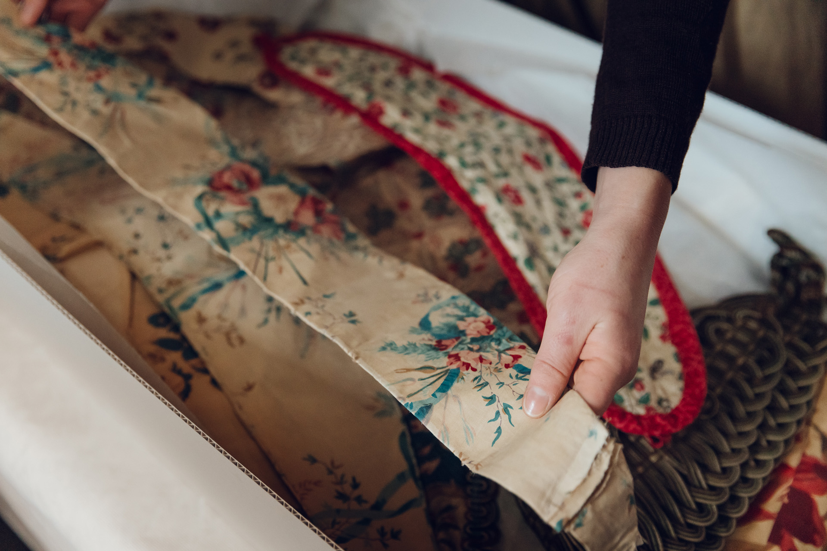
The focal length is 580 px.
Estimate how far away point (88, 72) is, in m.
0.60
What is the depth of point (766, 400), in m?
0.51
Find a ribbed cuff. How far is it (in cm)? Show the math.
Location: (637, 146)
Opposite edges: (586, 152), (688, 141)
Size in the image = sqrt((688 - 586)**2 + (152 - 141)**2) = 103 px
Real size ~ 8.0 cm
Depth = focal length * real size / size in the image = 580 * 8.0 / 103 = 45.0 cm
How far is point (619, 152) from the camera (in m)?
0.46
